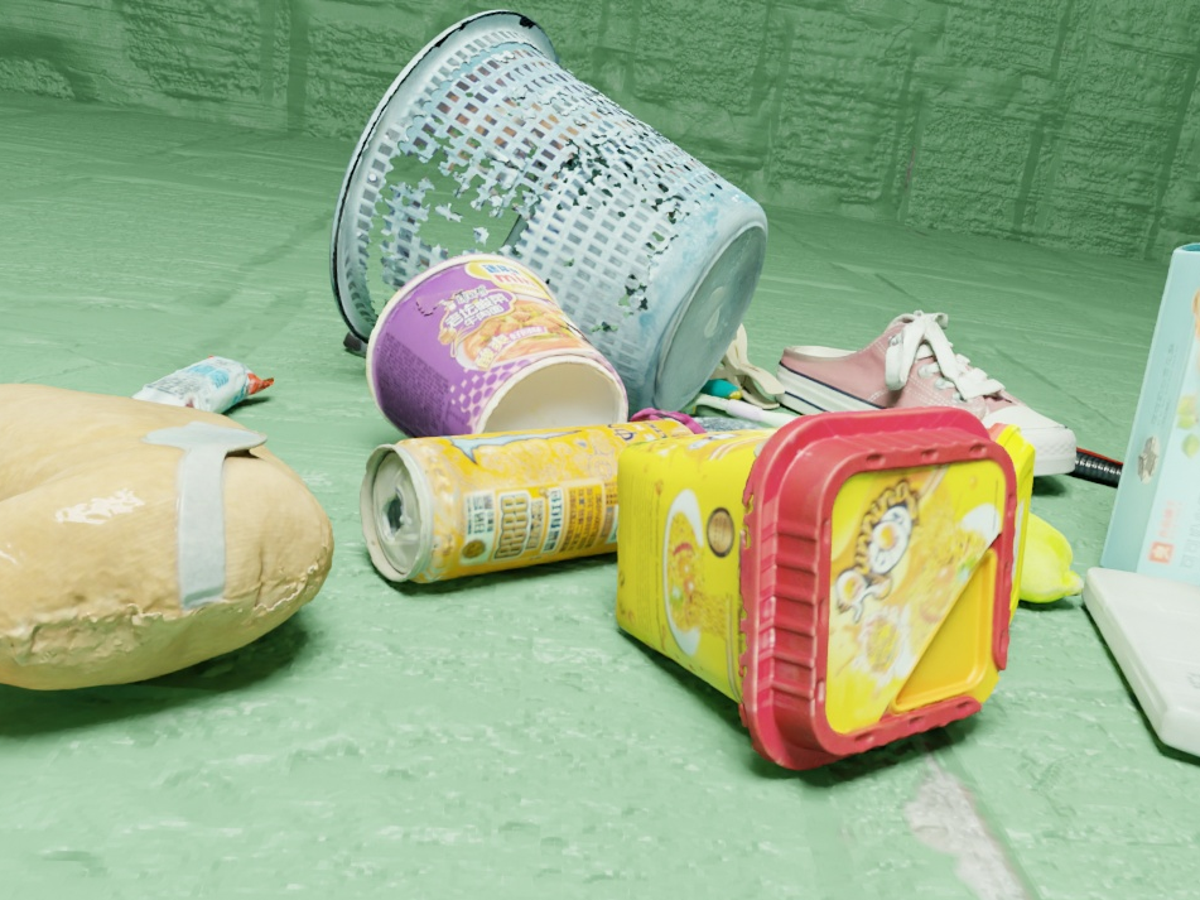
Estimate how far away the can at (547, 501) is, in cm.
49.9
